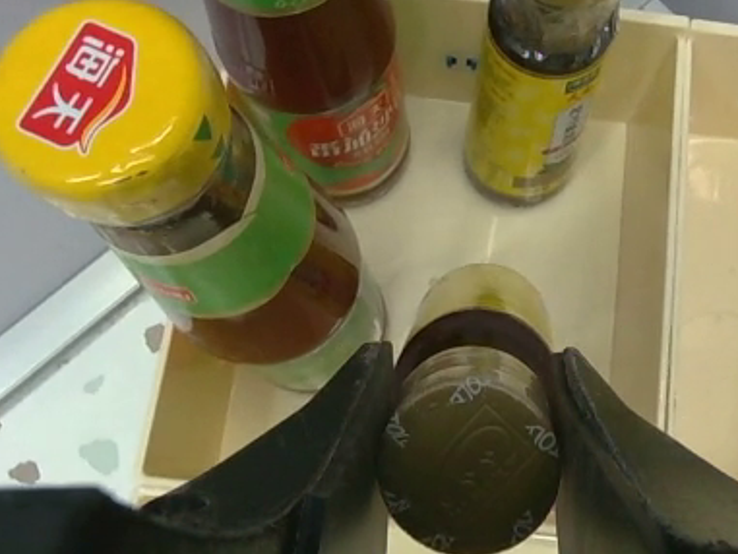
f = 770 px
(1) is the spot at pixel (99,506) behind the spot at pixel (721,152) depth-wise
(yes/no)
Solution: no
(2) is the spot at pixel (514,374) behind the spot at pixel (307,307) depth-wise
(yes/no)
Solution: no
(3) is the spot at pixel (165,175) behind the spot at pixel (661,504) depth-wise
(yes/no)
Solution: yes
